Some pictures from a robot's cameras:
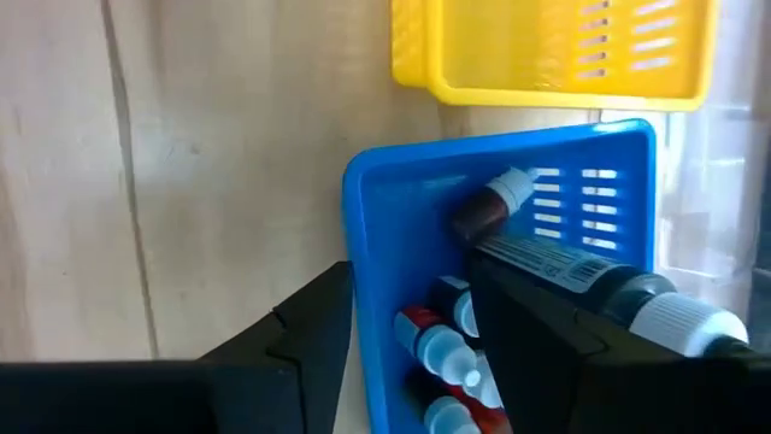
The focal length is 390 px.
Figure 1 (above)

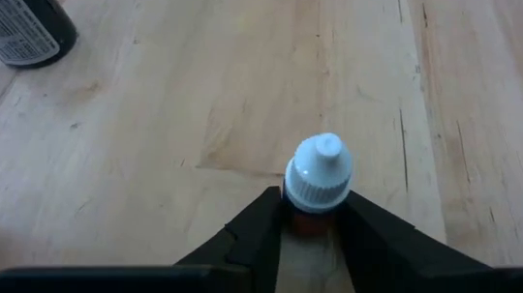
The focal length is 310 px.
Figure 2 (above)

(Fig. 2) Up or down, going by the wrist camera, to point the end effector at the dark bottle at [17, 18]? up
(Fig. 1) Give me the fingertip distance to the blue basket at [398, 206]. 6.1 cm
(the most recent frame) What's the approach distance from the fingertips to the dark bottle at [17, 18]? 3.2 cm
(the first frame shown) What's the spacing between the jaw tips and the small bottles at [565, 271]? 5.4 cm
